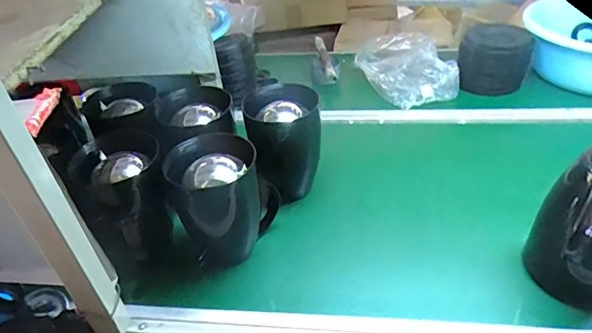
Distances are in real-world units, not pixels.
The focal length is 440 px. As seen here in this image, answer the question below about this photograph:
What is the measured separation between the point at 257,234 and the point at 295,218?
74 millimetres

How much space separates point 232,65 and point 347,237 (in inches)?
20.84

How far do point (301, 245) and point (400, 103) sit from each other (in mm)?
464

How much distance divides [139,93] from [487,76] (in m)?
0.798

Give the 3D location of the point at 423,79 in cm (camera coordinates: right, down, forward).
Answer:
(30.4, -20.7, 104.9)

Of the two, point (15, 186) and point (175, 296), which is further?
point (175, 296)

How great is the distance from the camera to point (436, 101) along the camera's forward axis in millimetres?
1029

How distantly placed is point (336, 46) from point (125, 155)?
1.186 meters

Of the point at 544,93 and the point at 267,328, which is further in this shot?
the point at 544,93

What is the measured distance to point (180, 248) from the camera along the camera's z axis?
0.699 metres

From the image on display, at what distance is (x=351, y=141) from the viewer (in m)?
0.958

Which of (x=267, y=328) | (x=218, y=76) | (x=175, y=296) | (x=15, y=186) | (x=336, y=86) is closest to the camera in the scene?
(x=15, y=186)

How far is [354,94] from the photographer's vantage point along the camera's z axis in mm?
1155

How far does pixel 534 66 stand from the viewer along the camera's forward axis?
3.420 feet

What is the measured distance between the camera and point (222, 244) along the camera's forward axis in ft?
2.353

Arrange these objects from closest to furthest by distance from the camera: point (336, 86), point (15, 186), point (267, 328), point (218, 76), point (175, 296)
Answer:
point (15, 186) < point (267, 328) < point (175, 296) < point (218, 76) < point (336, 86)

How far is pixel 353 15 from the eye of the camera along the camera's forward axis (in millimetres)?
1702

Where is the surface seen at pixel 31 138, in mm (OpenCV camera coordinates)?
(-285, -30, 476)

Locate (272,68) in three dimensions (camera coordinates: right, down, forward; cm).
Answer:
(-6.4, -27.2, 122.4)

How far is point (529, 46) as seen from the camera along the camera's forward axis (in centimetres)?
101.6

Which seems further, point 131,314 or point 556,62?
point 556,62

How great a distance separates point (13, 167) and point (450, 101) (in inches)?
34.82

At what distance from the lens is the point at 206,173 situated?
2.119ft
